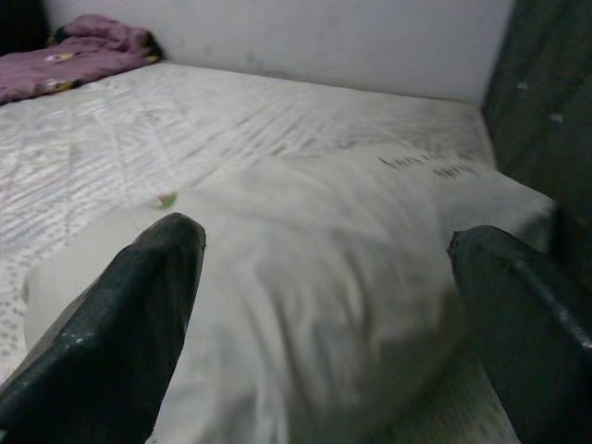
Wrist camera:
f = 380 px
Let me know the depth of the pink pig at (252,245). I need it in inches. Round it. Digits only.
Not in the image
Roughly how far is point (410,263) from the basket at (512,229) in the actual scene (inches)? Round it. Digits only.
Not found
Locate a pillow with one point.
(314,268)
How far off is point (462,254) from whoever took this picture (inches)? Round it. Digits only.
4
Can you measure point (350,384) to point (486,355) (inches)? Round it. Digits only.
8
